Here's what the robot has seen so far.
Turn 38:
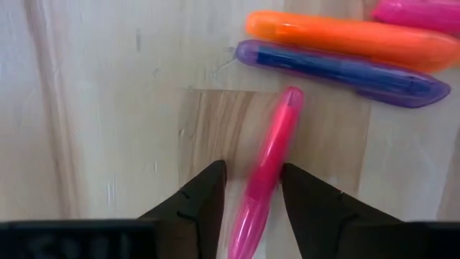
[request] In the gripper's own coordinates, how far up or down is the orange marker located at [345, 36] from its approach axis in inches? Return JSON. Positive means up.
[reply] {"up_in": 2.3}
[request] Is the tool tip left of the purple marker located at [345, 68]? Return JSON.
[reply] {"result": true}
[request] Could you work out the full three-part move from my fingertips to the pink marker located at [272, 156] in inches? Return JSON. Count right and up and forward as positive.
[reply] {"right_in": 0.2, "up_in": 0.7, "forward_in": -0.7}
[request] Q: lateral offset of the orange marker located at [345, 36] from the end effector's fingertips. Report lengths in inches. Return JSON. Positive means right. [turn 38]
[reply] {"right_in": 1.1}
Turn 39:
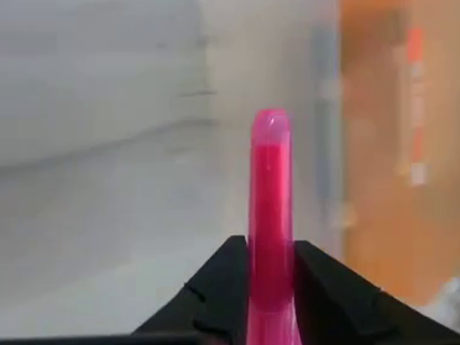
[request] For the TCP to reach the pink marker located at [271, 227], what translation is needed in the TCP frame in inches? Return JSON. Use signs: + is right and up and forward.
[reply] {"right_in": -0.1, "up_in": 0.5, "forward_in": -0.3}
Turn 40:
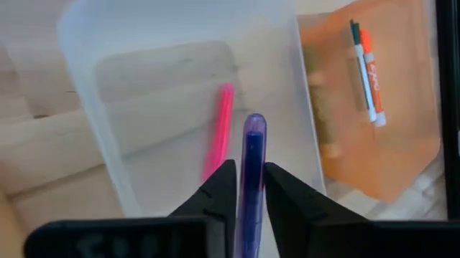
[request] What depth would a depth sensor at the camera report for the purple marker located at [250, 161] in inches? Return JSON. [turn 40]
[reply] {"result_in": 3.9}
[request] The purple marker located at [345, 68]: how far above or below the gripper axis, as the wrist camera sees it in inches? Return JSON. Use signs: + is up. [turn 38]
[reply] {"up_in": 1.9}
